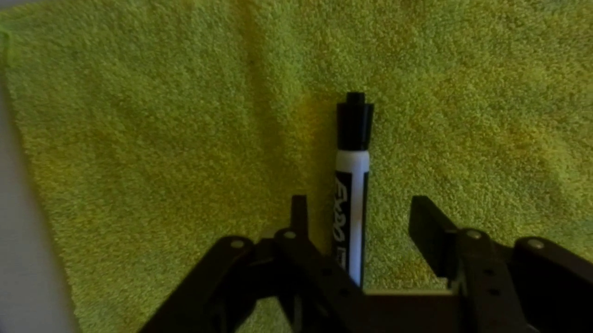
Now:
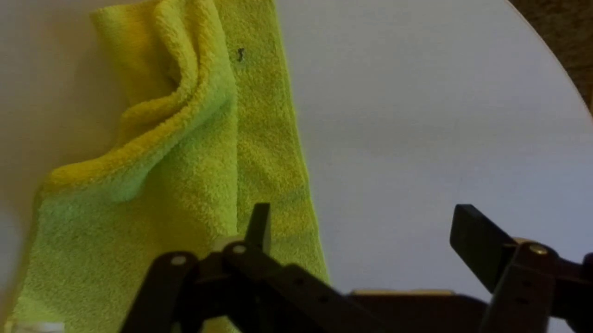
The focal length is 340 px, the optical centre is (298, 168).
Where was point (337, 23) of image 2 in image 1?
out of view
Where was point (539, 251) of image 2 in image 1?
on the gripper
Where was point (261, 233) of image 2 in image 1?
on the gripper
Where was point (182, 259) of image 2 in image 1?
on the gripper
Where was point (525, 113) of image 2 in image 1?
out of view
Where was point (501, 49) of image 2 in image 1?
out of view
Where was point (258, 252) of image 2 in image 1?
on the gripper
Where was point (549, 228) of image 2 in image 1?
out of view
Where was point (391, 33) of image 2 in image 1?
out of view
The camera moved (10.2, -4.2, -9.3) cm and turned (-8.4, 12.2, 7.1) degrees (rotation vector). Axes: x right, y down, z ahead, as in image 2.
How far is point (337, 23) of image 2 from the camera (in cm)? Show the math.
Match in image 1: out of view, so can't triangulate
Depth ≈ 27.0 cm
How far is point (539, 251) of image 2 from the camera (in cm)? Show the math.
Match in image 1: it moves with the camera, so can't triangulate
Depth ≈ 11.3 cm
